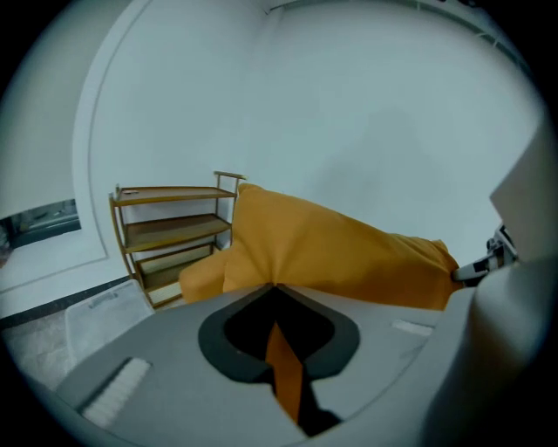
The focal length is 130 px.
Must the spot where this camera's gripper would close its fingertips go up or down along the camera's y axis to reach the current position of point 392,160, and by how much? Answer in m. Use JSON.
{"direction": "up", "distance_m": 0.379}

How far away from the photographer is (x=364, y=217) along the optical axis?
646 mm

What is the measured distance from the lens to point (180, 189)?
2.325 ft

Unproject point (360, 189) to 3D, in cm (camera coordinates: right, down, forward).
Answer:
(43.7, -18.0, 63.0)

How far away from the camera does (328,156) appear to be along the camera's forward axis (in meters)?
0.675

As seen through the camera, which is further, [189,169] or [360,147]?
[189,169]

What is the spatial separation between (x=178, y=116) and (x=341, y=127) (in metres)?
0.967

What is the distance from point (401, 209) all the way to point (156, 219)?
56.81 inches

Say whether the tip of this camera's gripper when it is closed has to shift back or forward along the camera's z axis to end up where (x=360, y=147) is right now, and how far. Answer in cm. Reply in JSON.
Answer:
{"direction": "forward", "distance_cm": 47.0}

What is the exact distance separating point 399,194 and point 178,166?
129.9cm

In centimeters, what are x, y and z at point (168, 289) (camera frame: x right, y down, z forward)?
(-64.9, 38.9, 59.3)

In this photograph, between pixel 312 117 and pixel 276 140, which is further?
pixel 276 140

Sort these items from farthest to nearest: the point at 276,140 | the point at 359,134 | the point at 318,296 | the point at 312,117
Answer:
1. the point at 276,140
2. the point at 312,117
3. the point at 359,134
4. the point at 318,296

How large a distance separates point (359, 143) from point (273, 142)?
54.5 cm

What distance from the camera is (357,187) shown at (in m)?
0.633

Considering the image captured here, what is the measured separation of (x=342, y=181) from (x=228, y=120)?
3.060ft

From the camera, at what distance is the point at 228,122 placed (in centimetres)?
83.3

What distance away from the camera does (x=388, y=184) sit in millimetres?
551

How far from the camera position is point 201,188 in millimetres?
836

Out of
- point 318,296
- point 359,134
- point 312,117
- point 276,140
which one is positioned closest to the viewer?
point 318,296

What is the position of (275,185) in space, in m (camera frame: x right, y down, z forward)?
(-0.027, -0.260, 0.881)

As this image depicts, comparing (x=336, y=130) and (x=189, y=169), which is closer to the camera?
(x=336, y=130)

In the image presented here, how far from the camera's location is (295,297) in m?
0.082

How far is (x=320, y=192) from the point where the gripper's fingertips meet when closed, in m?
0.714

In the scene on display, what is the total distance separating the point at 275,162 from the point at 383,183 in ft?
2.184

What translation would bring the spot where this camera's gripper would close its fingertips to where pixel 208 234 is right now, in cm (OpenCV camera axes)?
(-43.6, 1.4, 63.8)

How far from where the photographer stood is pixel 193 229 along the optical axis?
2.431 feet
